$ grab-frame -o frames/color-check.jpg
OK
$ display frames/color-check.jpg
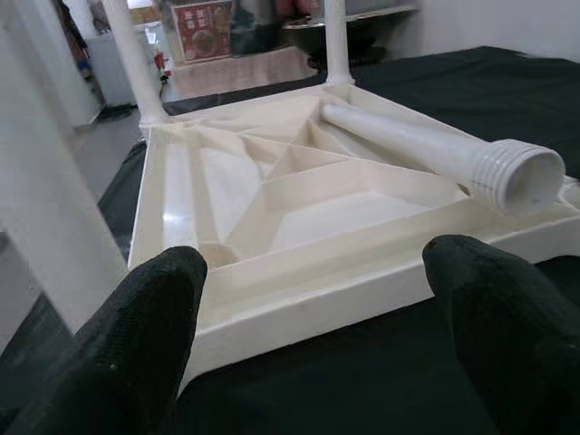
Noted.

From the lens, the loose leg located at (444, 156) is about 0.301m away.
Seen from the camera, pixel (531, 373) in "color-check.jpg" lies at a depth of 0.063m.
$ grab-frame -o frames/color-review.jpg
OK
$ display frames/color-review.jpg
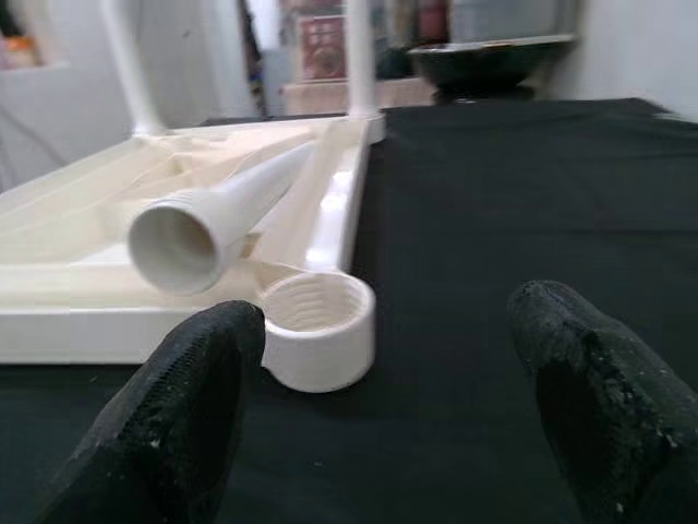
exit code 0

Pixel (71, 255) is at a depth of 0.369m.
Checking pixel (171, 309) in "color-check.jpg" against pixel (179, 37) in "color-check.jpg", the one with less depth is pixel (171, 309) in "color-check.jpg".
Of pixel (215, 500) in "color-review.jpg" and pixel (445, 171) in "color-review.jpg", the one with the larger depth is pixel (445, 171) in "color-review.jpg".
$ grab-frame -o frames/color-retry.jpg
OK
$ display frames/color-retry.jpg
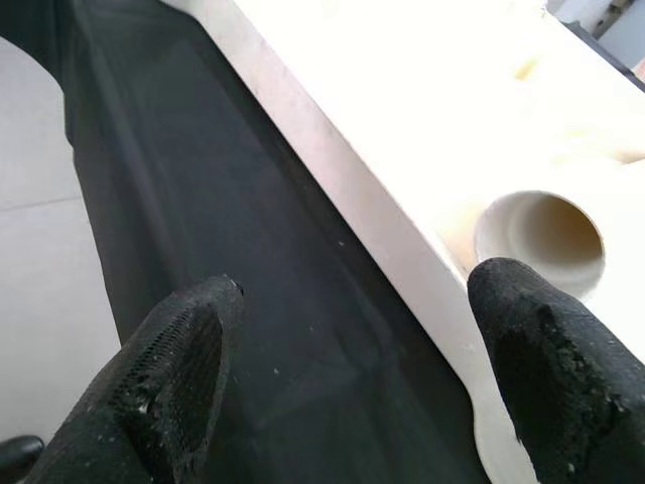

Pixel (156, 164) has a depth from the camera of 0.204m.
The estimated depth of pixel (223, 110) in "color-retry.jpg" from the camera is 0.239m.
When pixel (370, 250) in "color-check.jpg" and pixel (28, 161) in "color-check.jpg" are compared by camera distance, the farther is pixel (370, 250) in "color-check.jpg".
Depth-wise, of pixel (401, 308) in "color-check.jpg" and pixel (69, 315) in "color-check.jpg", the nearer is pixel (69, 315) in "color-check.jpg".
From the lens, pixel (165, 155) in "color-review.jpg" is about 0.554m away.
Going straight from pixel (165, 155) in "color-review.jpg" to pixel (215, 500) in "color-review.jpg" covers 0.551m.
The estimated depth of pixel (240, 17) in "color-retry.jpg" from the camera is 0.233m.
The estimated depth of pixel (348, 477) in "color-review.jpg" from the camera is 0.181m.
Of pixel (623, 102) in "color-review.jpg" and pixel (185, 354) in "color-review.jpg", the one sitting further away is pixel (623, 102) in "color-review.jpg".
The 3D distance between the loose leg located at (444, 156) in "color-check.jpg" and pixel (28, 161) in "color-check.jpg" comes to 0.277m.
